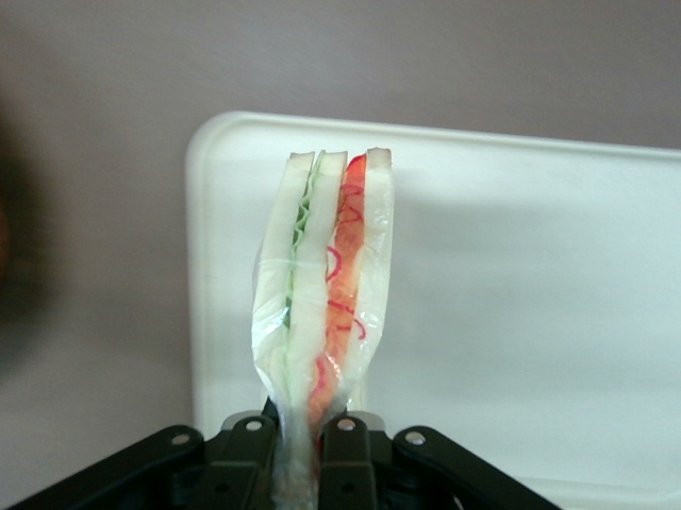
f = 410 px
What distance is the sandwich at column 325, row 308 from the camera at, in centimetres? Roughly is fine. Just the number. 13
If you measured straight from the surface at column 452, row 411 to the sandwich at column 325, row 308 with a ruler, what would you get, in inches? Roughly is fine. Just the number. 9
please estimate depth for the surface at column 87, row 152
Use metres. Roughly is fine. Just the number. 0.25
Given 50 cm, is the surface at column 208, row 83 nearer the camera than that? Yes.
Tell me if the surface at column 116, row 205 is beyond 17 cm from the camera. Yes.
